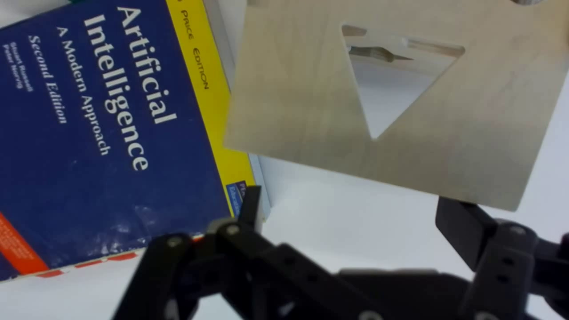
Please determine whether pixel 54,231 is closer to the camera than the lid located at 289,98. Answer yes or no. No.
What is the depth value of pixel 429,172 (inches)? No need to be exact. Its depth is about 5 inches.
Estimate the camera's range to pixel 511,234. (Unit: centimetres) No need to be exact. The depth is 11 centimetres.
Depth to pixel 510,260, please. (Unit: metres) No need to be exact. Roughly 0.09 metres.
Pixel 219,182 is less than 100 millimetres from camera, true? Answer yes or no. No.
